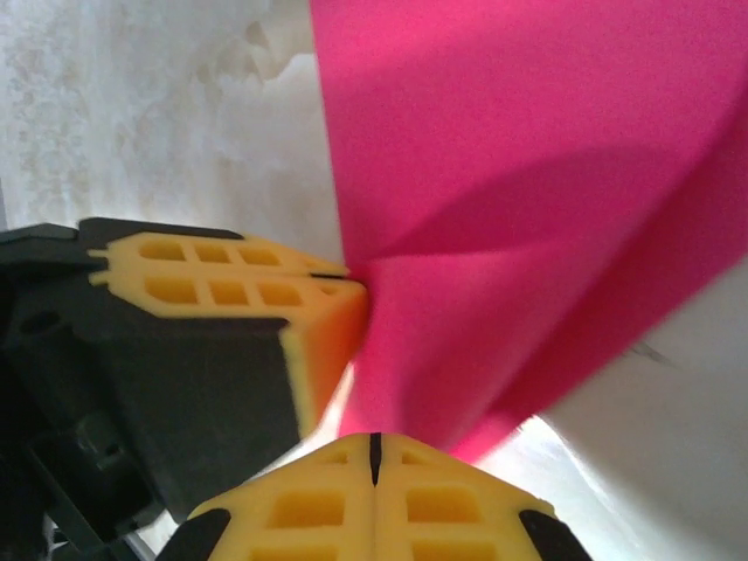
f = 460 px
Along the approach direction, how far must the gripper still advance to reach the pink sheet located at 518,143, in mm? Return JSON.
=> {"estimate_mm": 30}
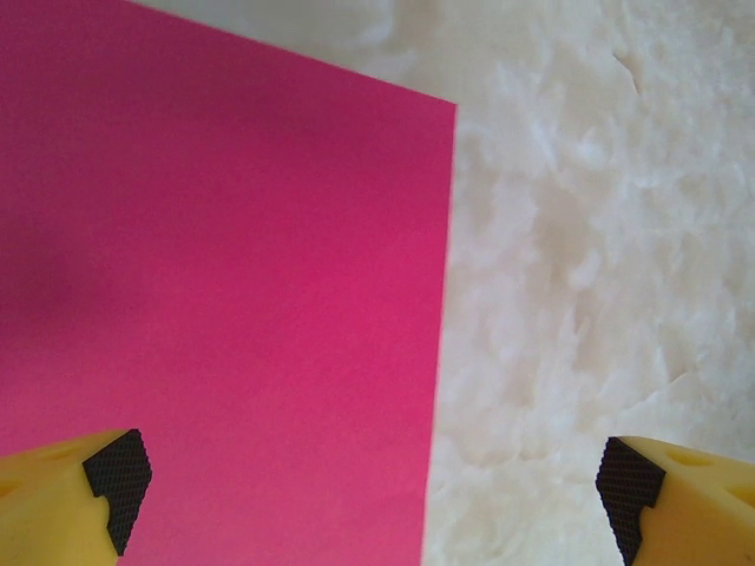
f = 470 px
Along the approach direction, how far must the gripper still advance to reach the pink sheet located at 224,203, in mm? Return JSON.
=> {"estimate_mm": 64}
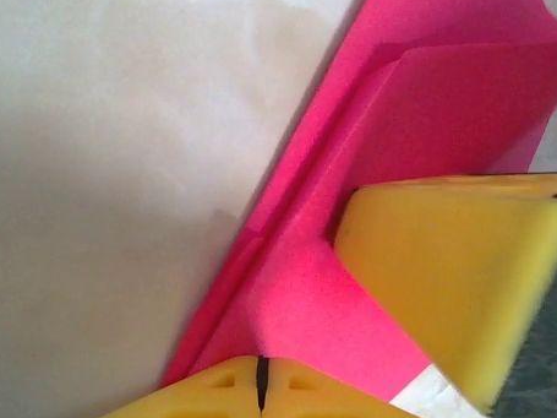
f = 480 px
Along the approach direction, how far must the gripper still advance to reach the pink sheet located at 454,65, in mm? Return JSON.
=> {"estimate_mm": 44}
